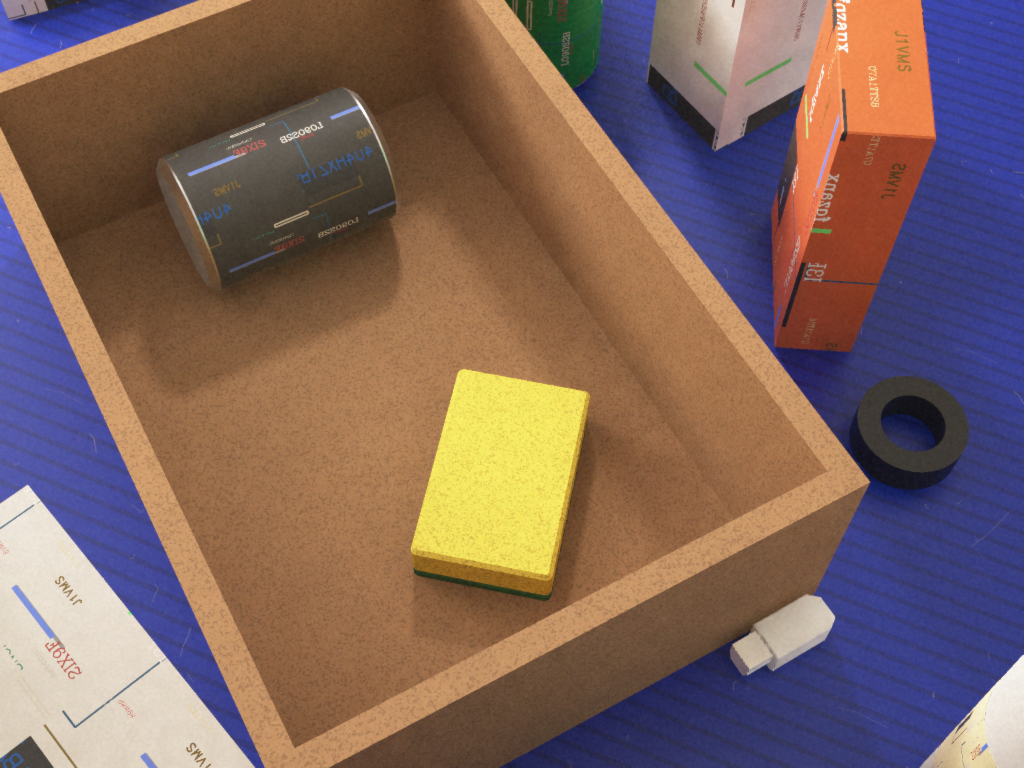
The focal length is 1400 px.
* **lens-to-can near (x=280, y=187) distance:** 28 in
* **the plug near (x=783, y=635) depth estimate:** 25 in
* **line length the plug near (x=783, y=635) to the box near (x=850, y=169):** 8 in
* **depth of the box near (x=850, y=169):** 24 in
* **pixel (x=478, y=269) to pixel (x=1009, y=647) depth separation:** 4 in
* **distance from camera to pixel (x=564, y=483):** 26 in
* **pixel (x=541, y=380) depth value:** 29 in
